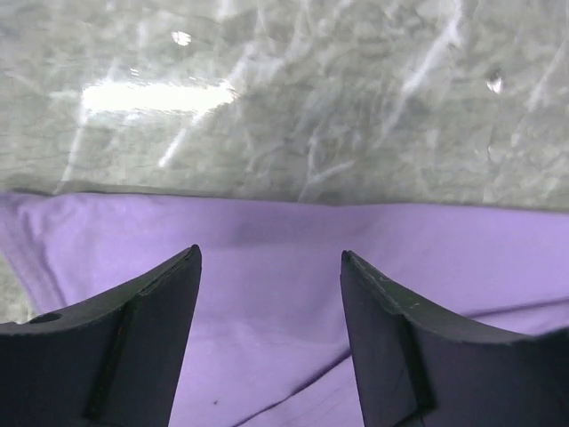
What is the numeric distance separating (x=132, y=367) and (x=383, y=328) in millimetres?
63

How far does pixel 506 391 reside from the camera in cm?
4.4

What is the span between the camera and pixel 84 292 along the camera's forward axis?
203mm

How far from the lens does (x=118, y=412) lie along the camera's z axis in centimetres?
7.9

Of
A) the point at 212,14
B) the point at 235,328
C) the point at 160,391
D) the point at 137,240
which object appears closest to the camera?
the point at 160,391

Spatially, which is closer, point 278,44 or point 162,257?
point 278,44

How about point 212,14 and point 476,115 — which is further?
point 476,115

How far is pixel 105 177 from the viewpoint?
189mm

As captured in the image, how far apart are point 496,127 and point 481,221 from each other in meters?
0.058

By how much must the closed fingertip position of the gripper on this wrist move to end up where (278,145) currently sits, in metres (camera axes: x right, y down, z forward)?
(0.003, -0.057, 0.045)

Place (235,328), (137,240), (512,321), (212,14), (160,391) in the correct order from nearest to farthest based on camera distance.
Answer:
(160,391), (212,14), (137,240), (235,328), (512,321)

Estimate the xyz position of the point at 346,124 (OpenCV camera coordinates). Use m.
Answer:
(0.035, -0.051, 0.196)

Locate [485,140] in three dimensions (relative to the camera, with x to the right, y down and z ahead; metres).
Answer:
(0.121, -0.045, 0.206)

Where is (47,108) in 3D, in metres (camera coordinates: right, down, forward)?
(-0.121, -0.055, 0.177)

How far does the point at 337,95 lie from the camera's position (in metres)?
0.191

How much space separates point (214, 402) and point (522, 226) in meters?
0.235

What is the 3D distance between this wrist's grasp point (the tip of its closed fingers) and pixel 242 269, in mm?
65

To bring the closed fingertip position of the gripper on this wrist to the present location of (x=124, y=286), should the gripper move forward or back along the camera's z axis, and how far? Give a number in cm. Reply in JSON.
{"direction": "back", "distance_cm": 5.0}

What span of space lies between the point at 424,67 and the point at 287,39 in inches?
3.06

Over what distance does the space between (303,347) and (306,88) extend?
0.526ft

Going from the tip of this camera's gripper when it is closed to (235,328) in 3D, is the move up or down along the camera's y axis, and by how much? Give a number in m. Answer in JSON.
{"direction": "down", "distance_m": 0.054}

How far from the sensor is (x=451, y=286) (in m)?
0.229

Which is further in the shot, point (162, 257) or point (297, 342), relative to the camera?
point (297, 342)

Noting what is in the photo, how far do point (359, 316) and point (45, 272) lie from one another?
183 mm

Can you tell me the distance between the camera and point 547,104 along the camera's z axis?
20.5 cm

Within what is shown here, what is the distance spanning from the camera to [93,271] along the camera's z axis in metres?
0.200

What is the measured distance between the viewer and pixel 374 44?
0.612 feet
